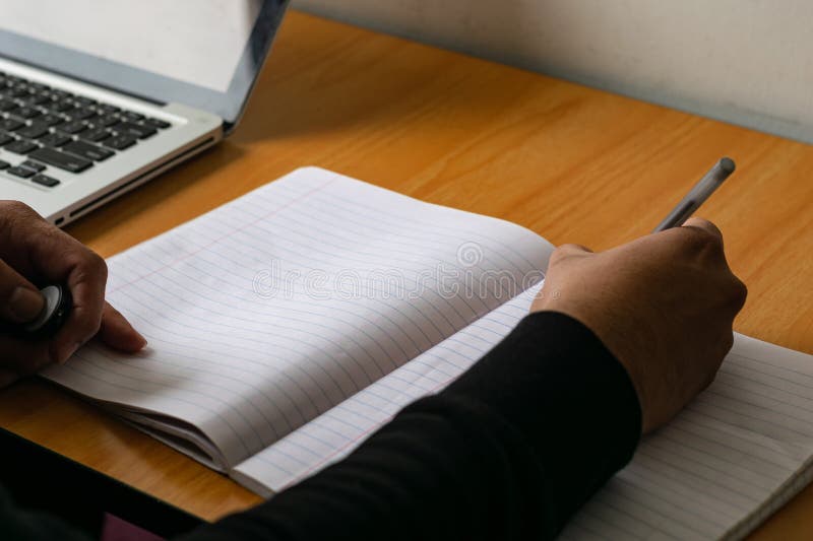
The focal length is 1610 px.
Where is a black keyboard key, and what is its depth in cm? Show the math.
Pixel: (61, 159)
Edge pixels: (32, 152), (91, 165)
Size in pixels = √((91 − 32)² + (165 − 152)²) = 60 px
Real size ≈ 3.7 cm
Depth = focal length × real size / size in pixels = 1610 × 3.7 / 60 = 99.3 cm
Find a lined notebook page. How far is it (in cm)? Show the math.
Pixel: (294, 306)
Edge pixels: (46, 375), (538, 237)
Size in pixels = √((538 − 46)² + (375 − 237)²) = 511 px
Real size ≈ 27.0 cm
Depth = focal length × real size / size in pixels = 1610 × 27.0 / 511 = 85.1 cm
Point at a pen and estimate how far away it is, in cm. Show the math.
Pixel: (697, 194)
Edge pixels: (657, 231), (732, 159)
Size in pixels = √((732 − 657)² + (231 − 159)²) = 104 px
Real size ≈ 5.4 cm
Depth = focal length × real size / size in pixels = 1610 × 5.4 / 104 = 83.6 cm
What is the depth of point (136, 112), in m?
1.063
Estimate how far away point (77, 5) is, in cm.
114.6
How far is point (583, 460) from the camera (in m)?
0.716
